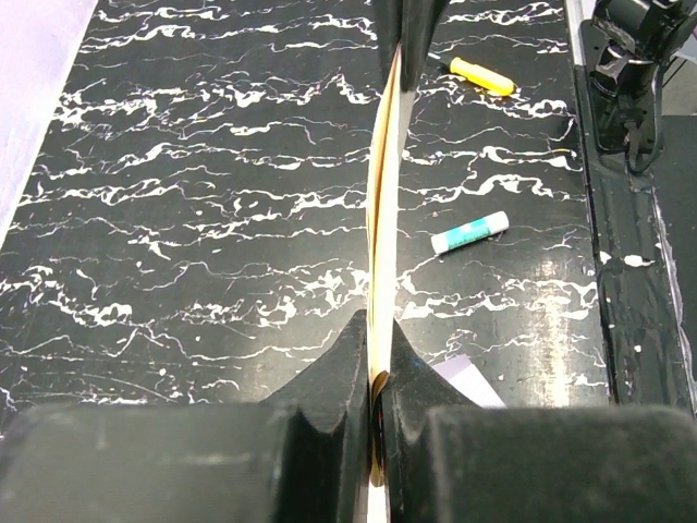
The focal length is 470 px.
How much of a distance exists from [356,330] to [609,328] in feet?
1.320

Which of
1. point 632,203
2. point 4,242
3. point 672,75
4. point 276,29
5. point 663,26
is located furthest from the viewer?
point 276,29

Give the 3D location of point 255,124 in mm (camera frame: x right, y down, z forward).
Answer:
(-119, -176, 617)

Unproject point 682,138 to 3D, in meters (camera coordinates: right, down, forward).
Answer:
(0.373, -0.137, 0.497)

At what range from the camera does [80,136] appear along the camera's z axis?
2.183 feet

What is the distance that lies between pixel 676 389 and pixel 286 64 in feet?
1.951

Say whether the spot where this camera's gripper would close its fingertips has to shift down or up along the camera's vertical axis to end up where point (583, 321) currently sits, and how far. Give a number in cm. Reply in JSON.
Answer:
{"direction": "down", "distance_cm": 4.0}

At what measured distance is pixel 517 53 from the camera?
58.5 centimetres

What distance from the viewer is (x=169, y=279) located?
1.806 feet

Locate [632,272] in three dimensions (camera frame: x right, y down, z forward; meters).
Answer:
(0.286, 0.012, 0.453)

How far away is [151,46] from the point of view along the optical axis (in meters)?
0.713

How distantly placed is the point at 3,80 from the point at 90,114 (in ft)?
0.331

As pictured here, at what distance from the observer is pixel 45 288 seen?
578 millimetres

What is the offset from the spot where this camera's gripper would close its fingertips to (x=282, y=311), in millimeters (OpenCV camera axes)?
(-78, 34, 359)

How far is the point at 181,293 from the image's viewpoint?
21.25 inches

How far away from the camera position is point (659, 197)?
475 mm

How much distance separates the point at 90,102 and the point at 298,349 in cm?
48.6

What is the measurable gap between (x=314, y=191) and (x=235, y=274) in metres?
0.131

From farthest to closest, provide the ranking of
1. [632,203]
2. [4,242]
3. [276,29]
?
1. [276,29]
2. [4,242]
3. [632,203]

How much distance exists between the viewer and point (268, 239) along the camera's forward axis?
1.792 ft

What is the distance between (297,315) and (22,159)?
45.3 cm

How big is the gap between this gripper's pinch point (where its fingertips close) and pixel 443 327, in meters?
0.335

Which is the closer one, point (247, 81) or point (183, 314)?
point (183, 314)

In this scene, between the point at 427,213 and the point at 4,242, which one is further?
the point at 4,242

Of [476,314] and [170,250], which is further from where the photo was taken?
[170,250]

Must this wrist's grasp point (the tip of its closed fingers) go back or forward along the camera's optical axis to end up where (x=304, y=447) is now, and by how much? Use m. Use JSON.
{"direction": "back", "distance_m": 0.108}

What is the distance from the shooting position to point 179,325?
1.724 feet
